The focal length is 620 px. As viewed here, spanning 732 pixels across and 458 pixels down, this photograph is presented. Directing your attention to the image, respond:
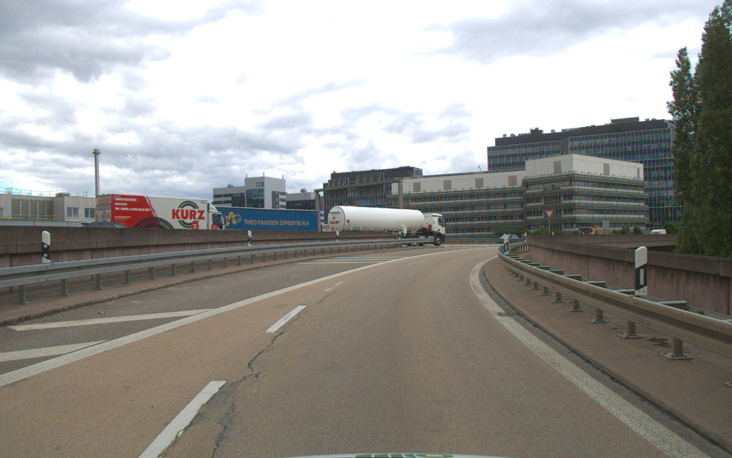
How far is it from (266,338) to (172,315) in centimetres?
278

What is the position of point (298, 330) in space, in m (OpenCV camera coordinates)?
(-1.11, 1.51, 9.30)

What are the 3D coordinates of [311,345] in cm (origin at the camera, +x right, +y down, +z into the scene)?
(-79, 150, 806)

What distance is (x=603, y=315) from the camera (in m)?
9.64

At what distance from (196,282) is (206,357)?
9.68m

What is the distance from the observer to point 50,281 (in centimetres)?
1107

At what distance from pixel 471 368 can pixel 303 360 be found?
1.95 metres

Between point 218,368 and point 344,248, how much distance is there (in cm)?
3256

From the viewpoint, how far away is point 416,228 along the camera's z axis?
199 feet

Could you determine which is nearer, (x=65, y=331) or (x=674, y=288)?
(x=65, y=331)

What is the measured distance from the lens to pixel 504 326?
10.0 metres

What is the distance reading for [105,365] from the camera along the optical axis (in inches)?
267

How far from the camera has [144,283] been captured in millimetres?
15338

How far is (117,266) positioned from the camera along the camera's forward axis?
13735 mm

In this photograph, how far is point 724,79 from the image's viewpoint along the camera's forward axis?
104ft

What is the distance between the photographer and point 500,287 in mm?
16098

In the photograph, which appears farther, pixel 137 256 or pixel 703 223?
pixel 703 223

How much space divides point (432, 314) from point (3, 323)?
22.5 ft

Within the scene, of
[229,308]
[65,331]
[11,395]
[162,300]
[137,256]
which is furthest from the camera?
[137,256]

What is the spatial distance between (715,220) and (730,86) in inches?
254

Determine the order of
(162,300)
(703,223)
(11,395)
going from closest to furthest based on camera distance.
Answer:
(11,395) < (162,300) < (703,223)

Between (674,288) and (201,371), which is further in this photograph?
(674,288)

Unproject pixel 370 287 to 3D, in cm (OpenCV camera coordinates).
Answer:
(-6, 155, 1600)
